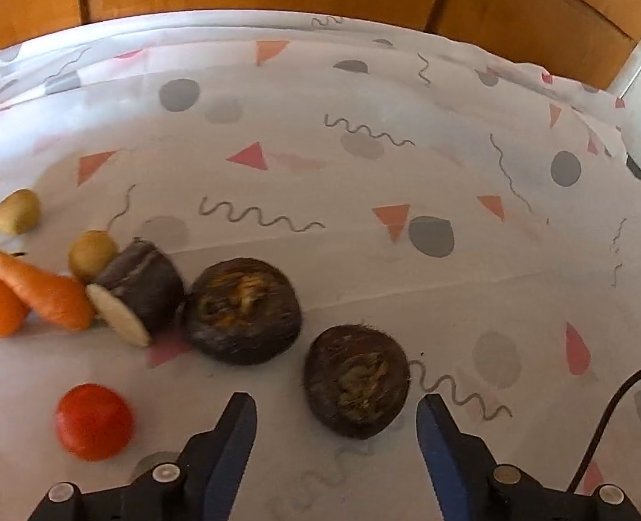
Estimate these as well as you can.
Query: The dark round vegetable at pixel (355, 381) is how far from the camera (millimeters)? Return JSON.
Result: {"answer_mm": 129}
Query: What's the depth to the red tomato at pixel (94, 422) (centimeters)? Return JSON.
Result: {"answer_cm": 10.3}
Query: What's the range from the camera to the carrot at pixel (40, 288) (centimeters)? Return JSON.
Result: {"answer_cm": 11.8}
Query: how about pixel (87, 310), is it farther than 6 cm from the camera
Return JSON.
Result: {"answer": true}
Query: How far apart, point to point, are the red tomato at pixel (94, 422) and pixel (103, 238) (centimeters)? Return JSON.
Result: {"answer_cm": 8.0}
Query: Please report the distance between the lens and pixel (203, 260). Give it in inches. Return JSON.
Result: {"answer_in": 6.9}
